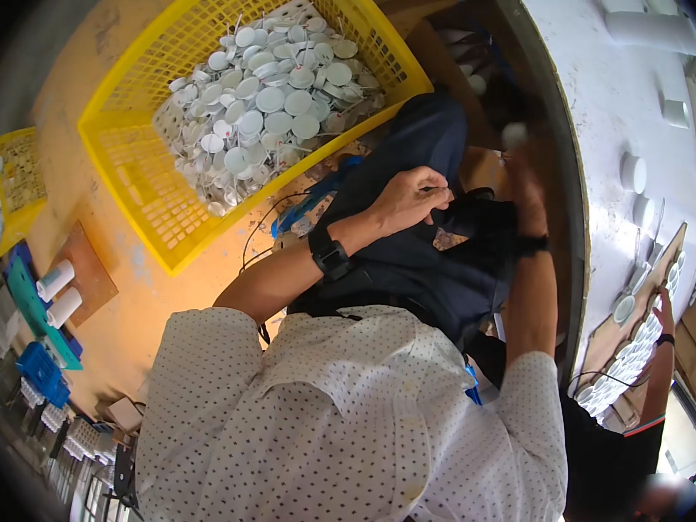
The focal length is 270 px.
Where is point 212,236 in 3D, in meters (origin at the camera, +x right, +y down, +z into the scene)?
(-0.335, -0.058, 0.597)

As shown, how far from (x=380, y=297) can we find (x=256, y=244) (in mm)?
777

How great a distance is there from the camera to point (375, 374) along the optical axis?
0.229m

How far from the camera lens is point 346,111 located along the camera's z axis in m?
0.678

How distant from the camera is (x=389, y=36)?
0.418m

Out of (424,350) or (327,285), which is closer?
(424,350)

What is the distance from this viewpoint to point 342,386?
0.637ft

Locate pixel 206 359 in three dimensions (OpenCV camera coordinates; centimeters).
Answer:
(-12.9, 8.9, 20.6)

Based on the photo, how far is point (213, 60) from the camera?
0.612 m

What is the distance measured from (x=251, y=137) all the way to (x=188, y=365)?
0.602m

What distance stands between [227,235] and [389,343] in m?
0.922

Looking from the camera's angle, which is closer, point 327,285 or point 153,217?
point 327,285

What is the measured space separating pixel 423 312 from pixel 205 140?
71.8 centimetres

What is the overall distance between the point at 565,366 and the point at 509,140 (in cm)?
58.9

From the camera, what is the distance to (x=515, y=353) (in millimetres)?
303

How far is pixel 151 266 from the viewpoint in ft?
3.457

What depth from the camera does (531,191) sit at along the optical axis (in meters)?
0.353

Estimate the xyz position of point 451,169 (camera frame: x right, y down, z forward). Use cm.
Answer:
(16.4, -14.6, 38.8)

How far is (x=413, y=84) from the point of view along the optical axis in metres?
0.500

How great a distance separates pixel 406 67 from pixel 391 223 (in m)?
0.418
